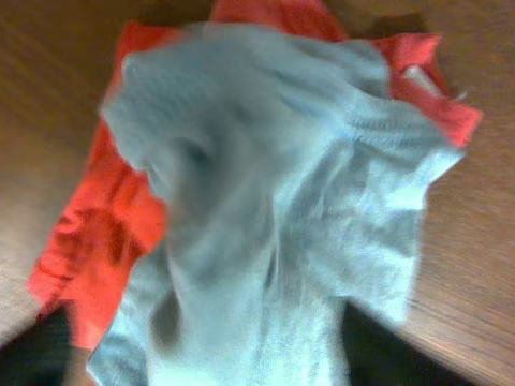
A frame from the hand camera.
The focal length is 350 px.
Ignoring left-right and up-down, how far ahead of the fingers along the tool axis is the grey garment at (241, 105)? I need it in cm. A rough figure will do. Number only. 7
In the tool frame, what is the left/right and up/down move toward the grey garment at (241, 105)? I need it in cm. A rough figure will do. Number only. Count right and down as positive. (+1, -4)
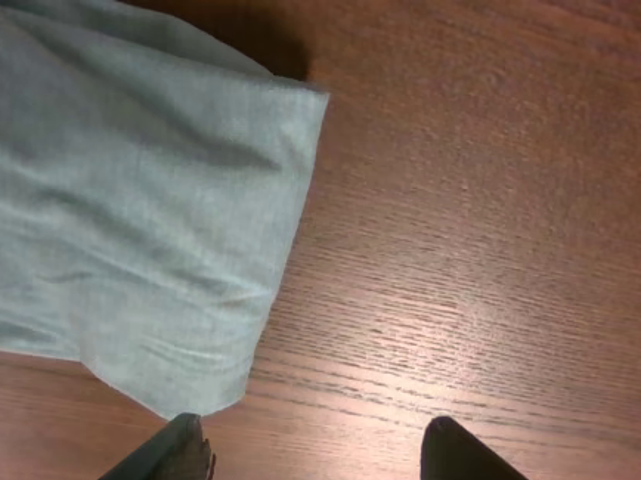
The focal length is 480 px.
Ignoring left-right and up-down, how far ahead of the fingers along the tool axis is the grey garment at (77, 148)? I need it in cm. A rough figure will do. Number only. 8
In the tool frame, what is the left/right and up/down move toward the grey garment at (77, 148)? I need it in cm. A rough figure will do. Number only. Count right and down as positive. (-7, -4)
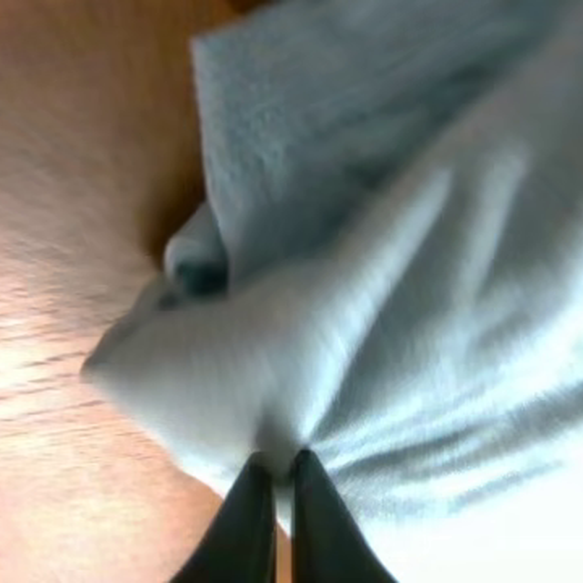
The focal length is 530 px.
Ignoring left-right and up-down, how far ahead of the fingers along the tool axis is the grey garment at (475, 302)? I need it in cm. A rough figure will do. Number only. 4
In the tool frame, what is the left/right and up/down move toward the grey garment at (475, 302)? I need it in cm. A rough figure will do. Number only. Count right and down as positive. (+5, -1)
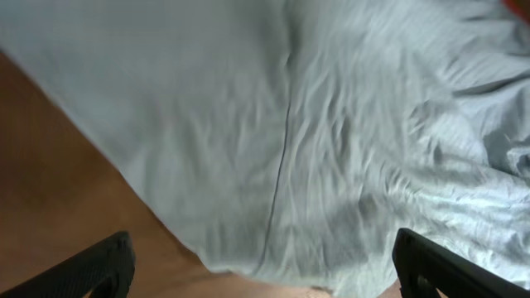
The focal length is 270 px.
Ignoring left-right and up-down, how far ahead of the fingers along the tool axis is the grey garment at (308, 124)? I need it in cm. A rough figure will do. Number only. 14
